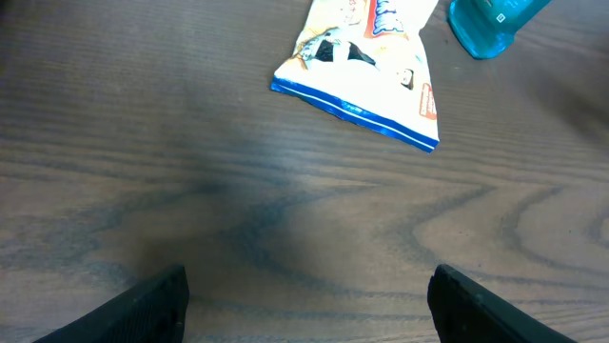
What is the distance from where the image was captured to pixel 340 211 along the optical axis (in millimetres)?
211

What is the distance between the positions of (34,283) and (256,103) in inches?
6.34

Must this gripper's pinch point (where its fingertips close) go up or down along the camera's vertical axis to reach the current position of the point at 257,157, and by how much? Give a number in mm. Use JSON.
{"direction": "up", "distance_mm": 43}

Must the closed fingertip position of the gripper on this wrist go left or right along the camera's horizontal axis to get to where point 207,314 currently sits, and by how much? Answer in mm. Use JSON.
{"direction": "left", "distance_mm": 52}

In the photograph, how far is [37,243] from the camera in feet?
0.512

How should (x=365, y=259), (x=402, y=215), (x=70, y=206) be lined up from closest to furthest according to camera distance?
1. (x=70, y=206)
2. (x=365, y=259)
3. (x=402, y=215)

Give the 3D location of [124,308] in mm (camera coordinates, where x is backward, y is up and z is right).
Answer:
(-68, -30, -40)

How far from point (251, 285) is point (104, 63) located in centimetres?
17.4

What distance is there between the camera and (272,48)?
9.81 inches

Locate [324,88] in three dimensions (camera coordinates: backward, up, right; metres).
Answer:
(-0.223, 0.061, 0.012)

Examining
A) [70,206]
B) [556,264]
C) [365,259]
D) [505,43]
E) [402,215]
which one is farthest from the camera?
[505,43]

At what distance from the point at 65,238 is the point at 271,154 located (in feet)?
0.408

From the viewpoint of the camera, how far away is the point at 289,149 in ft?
0.716

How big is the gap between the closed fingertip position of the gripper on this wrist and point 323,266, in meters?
0.102

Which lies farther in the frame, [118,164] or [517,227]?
[517,227]

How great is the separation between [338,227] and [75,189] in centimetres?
15.6

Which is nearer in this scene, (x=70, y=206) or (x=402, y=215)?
(x=70, y=206)

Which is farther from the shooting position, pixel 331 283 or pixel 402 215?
pixel 402 215

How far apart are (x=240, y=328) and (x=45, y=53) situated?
209 mm

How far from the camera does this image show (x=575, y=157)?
0.305m

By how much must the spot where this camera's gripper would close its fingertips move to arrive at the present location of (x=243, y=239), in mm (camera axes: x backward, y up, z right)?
(-90, -7, -37)

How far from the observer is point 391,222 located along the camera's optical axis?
219mm

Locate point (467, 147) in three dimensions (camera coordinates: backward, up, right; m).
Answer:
(-0.268, 0.022, 0.141)

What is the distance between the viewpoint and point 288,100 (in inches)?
9.20

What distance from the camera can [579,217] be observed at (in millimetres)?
274

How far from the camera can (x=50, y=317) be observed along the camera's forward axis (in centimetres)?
14.7

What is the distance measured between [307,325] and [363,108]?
151mm
